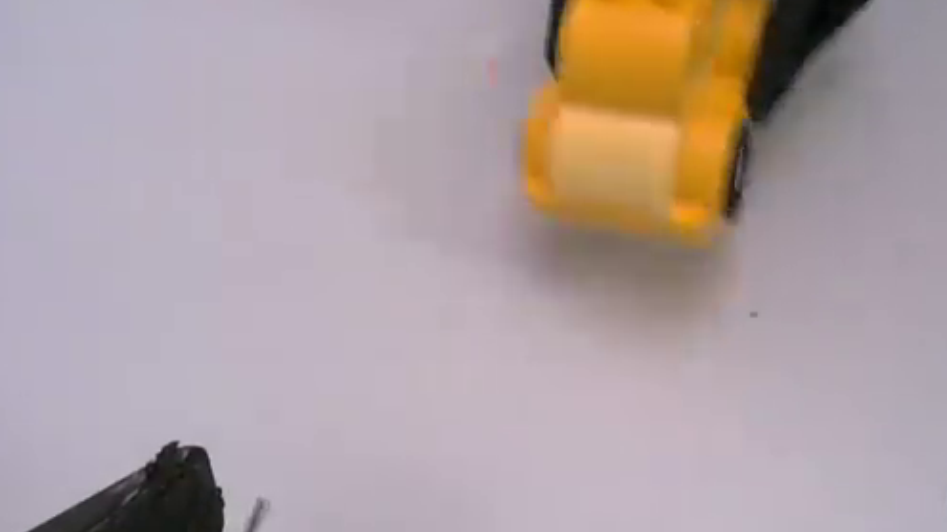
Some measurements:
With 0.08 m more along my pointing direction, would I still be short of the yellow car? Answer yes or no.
yes

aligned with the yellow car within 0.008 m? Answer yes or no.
no

